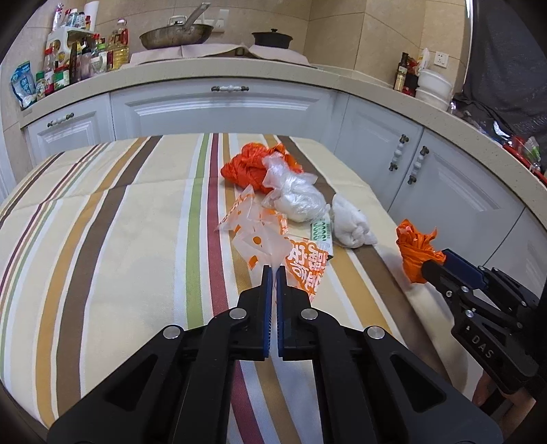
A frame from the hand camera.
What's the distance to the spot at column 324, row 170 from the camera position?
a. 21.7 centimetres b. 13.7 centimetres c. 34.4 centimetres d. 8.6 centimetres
c
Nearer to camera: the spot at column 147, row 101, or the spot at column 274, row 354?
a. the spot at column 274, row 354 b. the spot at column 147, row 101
a
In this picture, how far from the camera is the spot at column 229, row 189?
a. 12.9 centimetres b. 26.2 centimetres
b
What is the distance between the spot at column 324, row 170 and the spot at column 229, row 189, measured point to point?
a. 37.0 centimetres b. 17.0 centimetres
b
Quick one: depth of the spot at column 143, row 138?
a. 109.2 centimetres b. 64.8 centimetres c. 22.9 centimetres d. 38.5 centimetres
d
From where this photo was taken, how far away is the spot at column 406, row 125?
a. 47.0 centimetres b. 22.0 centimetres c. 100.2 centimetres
a
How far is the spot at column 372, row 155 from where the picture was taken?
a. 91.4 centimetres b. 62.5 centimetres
b
